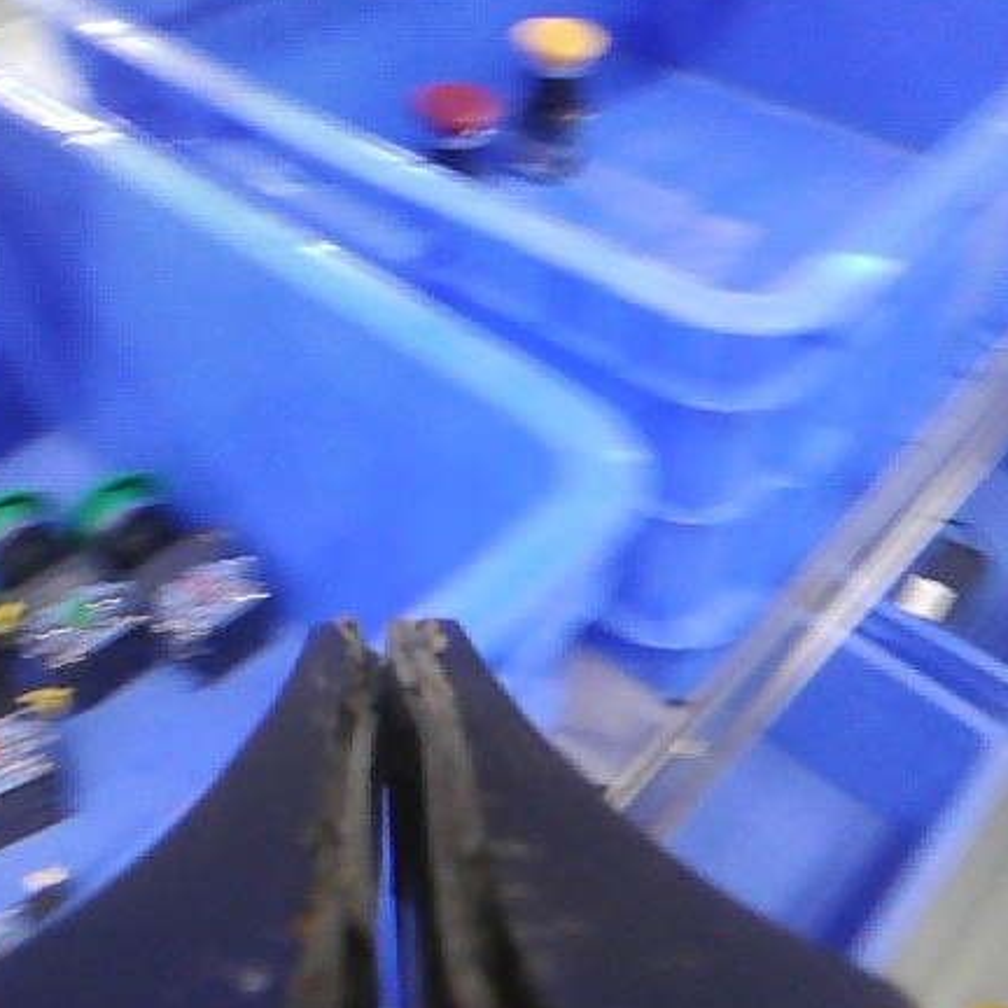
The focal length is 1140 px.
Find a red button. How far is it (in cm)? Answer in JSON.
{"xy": [453, 106], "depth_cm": 53.3}
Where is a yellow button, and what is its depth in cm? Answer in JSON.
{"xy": [556, 40], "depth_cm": 59.1}
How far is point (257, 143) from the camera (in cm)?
36.3
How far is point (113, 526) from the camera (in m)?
0.401
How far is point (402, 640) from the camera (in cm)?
11.5
